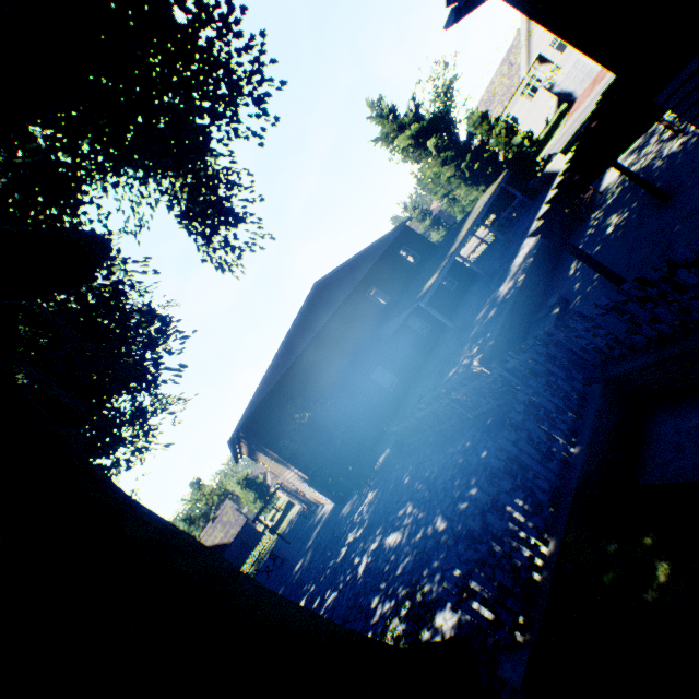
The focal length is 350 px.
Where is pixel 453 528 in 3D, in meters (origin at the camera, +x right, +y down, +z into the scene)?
(2.32, 3.97, 7.78)

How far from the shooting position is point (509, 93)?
1928 inches

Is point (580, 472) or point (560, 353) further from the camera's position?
point (560, 353)

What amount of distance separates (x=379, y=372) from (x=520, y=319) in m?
18.8

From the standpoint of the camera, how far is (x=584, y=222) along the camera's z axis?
53.1 feet

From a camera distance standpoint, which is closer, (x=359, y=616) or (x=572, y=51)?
(x=359, y=616)

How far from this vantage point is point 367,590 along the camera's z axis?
9672mm

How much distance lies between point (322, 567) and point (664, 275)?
50.4 feet

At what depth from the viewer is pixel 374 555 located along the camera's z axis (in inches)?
424

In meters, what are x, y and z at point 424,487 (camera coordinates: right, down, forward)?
(2.28, 4.20, 10.63)

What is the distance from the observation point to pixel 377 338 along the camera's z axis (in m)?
23.4

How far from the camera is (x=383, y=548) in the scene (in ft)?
34.2

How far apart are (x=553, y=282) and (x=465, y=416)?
8374mm

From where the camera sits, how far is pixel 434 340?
2448cm

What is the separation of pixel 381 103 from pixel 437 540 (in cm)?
2908

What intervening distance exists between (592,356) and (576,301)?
6.35 m

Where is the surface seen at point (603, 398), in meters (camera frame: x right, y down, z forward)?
(4.63, 0.89, 6.38)

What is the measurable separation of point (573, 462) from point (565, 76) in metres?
53.0

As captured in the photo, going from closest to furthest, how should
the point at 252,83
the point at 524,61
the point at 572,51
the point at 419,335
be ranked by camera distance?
the point at 252,83, the point at 419,335, the point at 572,51, the point at 524,61

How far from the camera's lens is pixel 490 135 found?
147 ft

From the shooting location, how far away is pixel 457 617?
234 inches

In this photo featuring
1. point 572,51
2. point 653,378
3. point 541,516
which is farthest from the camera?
point 572,51
